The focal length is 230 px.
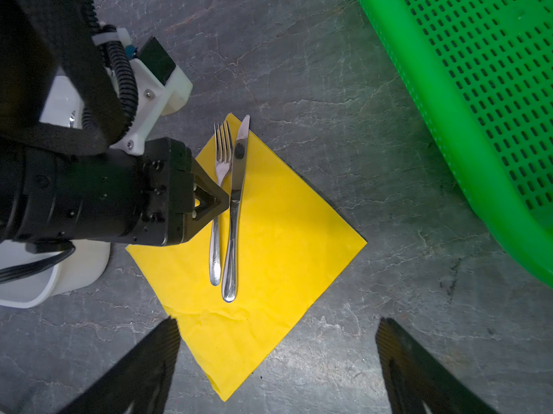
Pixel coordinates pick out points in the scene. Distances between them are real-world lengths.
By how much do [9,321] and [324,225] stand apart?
0.48 m

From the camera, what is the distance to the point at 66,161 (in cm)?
12.2

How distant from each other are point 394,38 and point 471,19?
0.475 feet

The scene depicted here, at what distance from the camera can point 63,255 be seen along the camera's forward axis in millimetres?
140

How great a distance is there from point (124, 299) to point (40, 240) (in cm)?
19.7

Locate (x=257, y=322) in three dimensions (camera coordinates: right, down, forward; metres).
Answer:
(-0.018, 0.105, 0.232)

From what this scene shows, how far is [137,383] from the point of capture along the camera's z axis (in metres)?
0.08

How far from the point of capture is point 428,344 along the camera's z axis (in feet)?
0.62

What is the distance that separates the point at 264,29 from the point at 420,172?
228mm

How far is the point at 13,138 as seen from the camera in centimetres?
9.7

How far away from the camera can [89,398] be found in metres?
0.06

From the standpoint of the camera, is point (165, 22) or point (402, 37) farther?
point (165, 22)

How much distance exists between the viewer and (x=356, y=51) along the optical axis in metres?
0.23

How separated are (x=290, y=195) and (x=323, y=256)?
64 mm

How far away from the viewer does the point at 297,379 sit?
8.57 inches

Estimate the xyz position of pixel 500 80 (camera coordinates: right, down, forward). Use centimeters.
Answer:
(18.6, -9.9, 19.0)

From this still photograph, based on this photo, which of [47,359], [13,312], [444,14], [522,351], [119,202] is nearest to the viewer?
[119,202]

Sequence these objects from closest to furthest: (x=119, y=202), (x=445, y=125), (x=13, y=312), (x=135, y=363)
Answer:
(x=135, y=363) < (x=445, y=125) < (x=119, y=202) < (x=13, y=312)

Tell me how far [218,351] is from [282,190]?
166mm

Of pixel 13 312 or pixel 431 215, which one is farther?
pixel 13 312

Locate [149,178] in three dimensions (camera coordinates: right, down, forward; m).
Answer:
(-0.085, -0.018, 0.156)

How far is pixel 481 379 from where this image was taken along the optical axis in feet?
0.58
